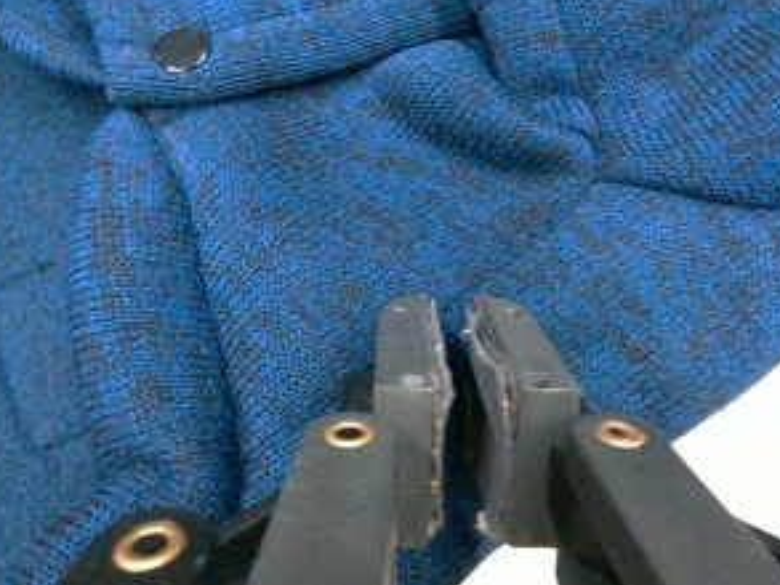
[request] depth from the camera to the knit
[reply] About 5.8 inches
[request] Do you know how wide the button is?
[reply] About 0.7 inches
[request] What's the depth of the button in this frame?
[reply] About 6.3 inches
